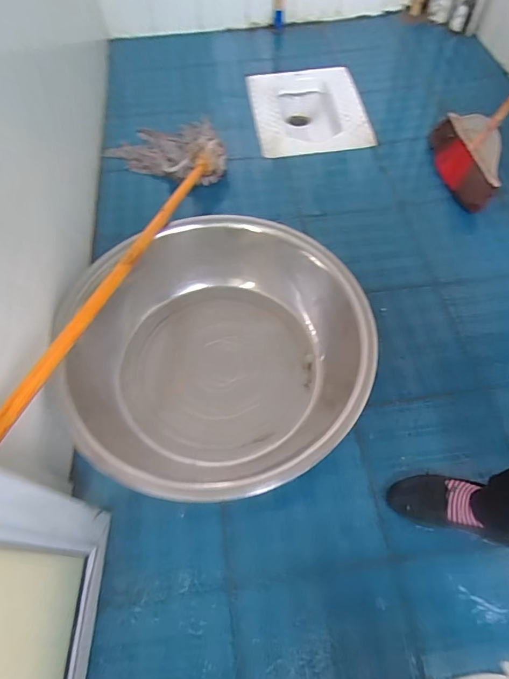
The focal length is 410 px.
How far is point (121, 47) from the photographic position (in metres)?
1.82

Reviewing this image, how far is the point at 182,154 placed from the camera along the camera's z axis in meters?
1.31

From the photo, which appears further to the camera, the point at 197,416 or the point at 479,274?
the point at 479,274

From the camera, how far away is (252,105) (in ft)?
5.27

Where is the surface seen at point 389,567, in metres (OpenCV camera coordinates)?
(0.242, 0.409, 0.739)

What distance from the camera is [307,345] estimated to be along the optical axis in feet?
3.21

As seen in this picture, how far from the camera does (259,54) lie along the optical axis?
1.79 metres

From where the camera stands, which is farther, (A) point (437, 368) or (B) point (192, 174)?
(B) point (192, 174)

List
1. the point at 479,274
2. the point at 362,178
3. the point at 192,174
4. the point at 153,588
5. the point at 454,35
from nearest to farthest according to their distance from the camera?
1. the point at 153,588
2. the point at 479,274
3. the point at 192,174
4. the point at 362,178
5. the point at 454,35

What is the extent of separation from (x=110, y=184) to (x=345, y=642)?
1.36 m

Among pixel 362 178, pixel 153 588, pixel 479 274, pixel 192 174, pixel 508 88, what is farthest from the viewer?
pixel 508 88

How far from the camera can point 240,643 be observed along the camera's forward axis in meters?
0.69

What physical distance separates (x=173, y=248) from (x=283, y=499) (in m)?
0.62

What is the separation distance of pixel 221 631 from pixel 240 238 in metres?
0.80

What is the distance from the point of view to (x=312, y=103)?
69.21 inches

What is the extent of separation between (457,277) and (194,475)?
32.57 inches

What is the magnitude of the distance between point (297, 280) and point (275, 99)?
3.547ft

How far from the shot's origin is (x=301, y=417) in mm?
888

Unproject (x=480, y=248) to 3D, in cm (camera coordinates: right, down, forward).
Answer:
(62.5, -25.2, 113.9)

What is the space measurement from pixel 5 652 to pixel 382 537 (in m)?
0.62

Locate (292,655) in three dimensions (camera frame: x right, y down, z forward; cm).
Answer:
(6.3, 52.2, 68.2)

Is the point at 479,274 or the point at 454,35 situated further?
the point at 454,35

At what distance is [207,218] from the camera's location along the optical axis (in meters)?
1.01
